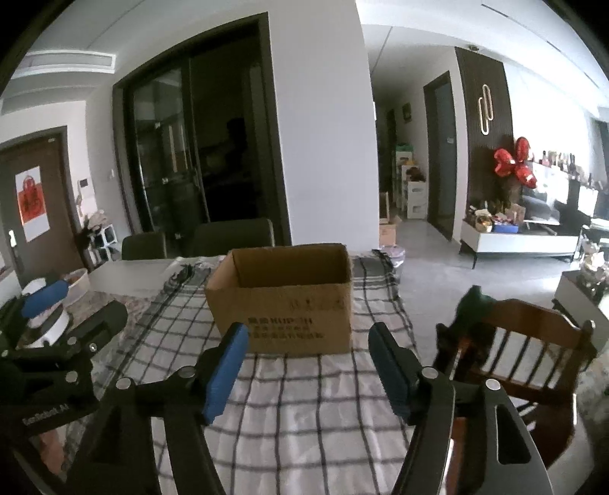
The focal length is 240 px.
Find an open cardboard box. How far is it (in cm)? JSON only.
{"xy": [284, 301], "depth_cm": 33.6}
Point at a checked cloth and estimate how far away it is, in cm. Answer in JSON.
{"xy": [305, 400], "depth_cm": 30.9}
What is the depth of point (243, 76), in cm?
128.4
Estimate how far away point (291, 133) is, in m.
1.284
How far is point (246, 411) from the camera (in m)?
0.291
